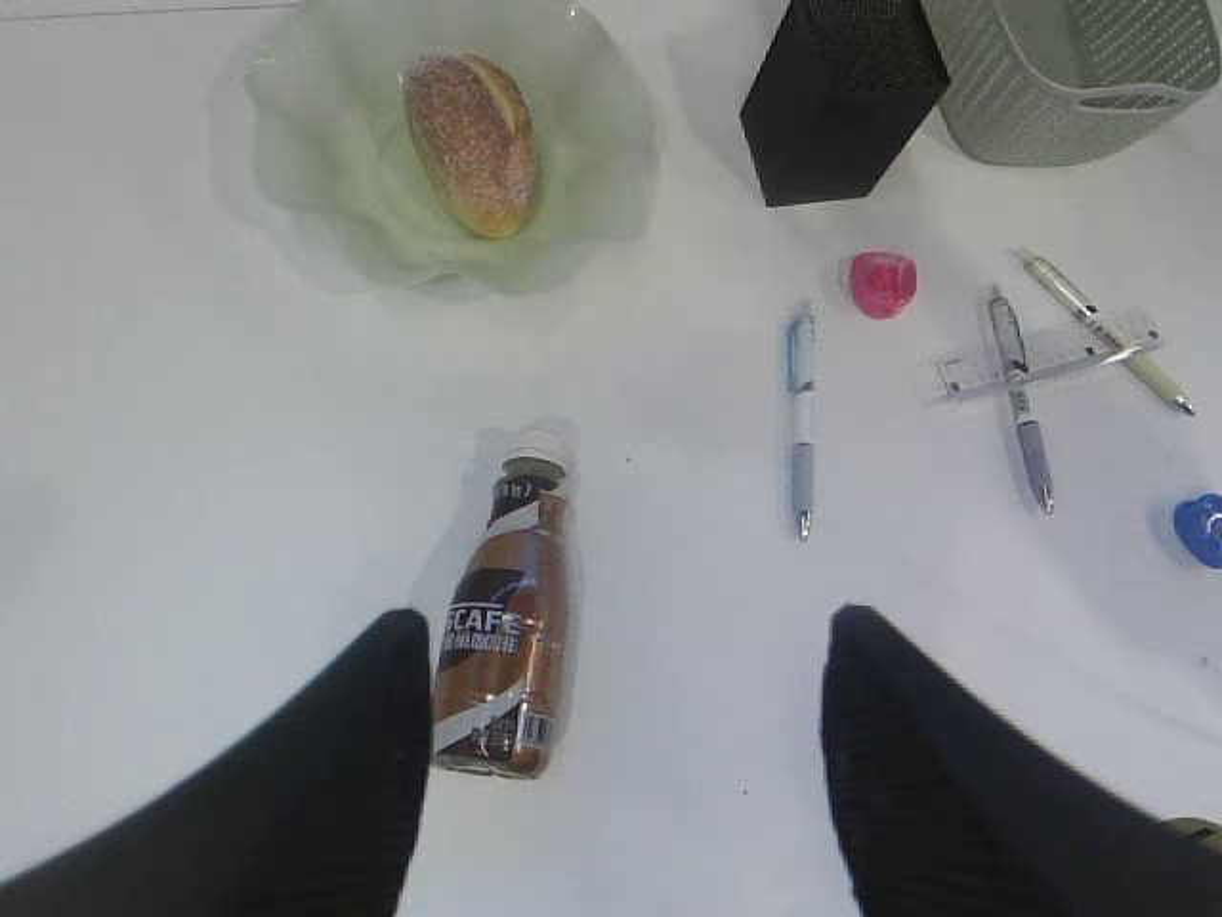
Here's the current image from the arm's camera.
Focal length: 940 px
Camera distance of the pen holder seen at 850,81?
The pen holder seen at 850,81 sits about 49.7 cm away.
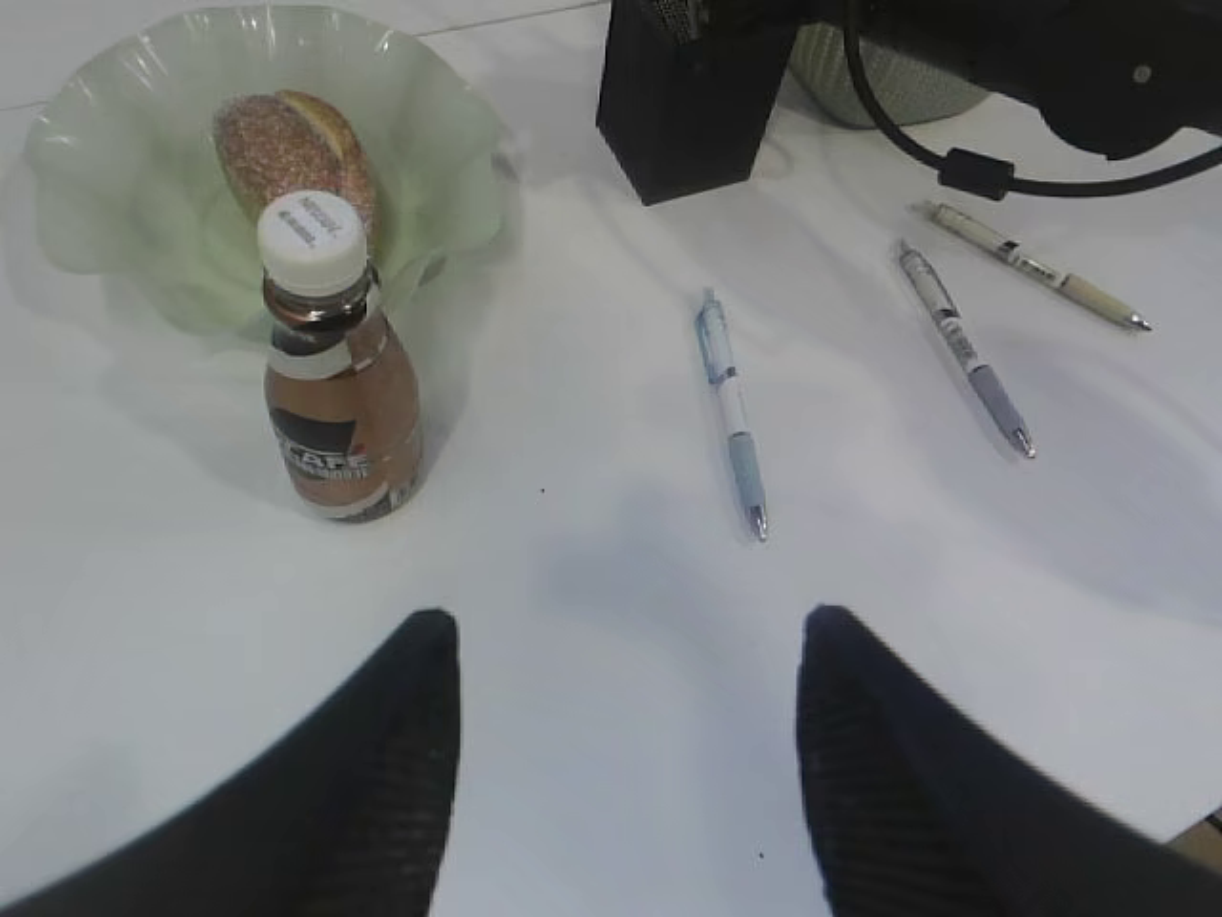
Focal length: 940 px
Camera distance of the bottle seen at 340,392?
The bottle seen at 340,392 sits about 33.8 cm away.
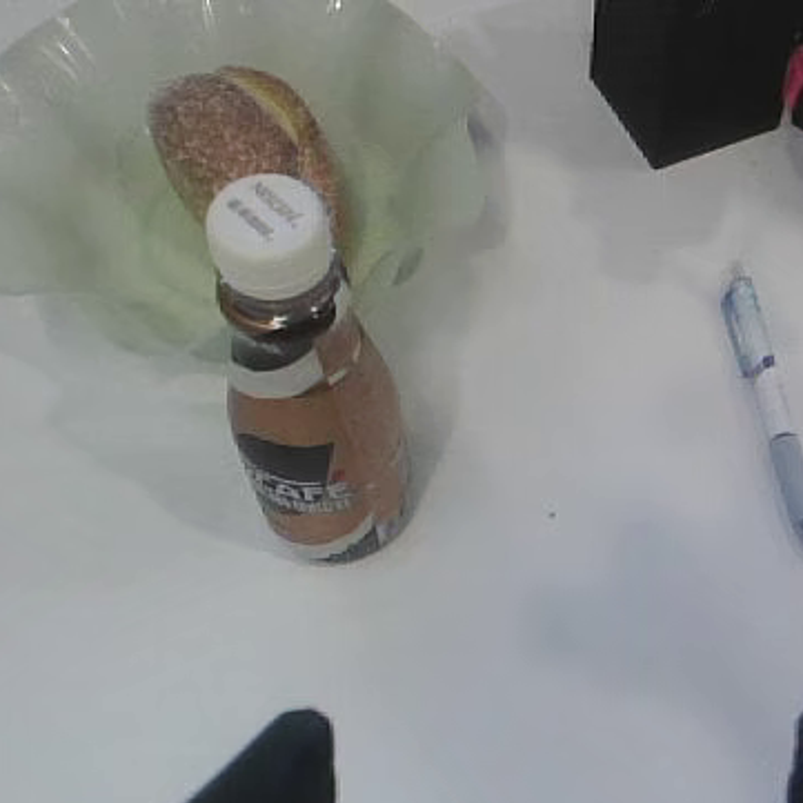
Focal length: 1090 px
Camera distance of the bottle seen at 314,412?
The bottle seen at 314,412 sits about 34.0 cm away.
